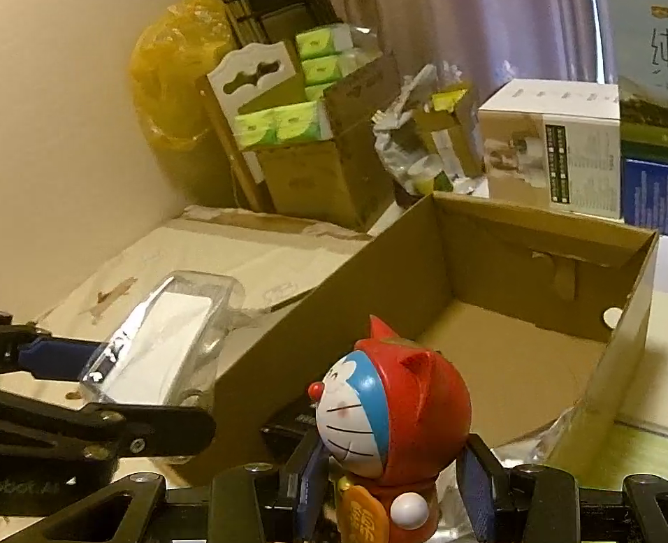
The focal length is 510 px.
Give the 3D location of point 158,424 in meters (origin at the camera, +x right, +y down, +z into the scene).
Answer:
(-0.061, 0.050, 0.166)

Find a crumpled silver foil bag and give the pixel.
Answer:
[541, 444]

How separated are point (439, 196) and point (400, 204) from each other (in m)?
0.869

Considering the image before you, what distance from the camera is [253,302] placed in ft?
3.781

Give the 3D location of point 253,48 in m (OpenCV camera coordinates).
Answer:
(-0.255, -0.681, 1.486)

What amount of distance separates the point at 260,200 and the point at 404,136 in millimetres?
487

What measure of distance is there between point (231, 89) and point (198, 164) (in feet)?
0.963

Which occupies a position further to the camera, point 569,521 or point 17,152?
point 17,152

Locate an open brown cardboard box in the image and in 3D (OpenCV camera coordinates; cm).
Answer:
(289, 340), at (-3.3, 5.0, 37.9)

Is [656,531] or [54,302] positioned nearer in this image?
[656,531]

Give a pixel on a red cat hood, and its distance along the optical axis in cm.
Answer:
[393, 431], 11.5 cm

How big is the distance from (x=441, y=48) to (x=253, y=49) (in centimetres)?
64.5

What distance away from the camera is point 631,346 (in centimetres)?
32.8

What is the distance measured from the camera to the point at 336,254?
3.973 feet

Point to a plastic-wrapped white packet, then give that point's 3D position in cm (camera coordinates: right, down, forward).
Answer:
[162,340], at (-6.9, 2.6, 20.0)

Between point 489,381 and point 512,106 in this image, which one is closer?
point 489,381

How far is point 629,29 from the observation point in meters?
0.421

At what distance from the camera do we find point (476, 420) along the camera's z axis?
40.3 centimetres

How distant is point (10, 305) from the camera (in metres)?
1.392

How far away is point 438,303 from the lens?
0.516 m

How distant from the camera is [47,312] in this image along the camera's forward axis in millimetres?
1475
